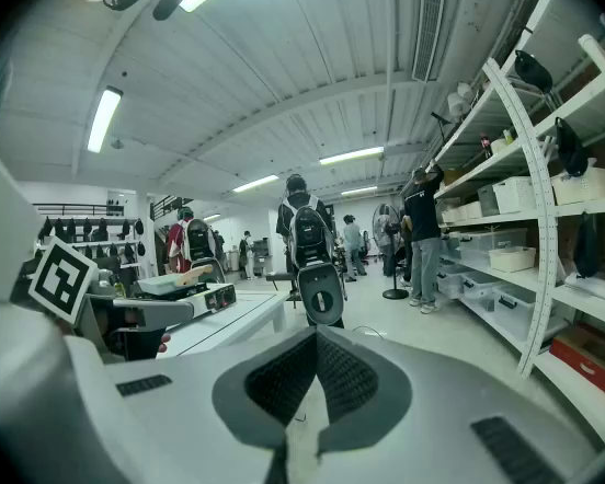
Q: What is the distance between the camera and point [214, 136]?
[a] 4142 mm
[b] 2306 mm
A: [b] 2306 mm
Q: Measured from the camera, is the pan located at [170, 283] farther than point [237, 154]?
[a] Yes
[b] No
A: [b] No
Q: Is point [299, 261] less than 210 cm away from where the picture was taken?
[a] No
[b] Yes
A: [b] Yes
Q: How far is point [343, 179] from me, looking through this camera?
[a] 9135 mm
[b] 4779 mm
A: [b] 4779 mm
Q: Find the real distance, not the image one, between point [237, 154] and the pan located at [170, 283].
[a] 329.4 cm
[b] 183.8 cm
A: [a] 329.4 cm
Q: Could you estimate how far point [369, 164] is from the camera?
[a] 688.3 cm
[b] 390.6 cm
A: [b] 390.6 cm
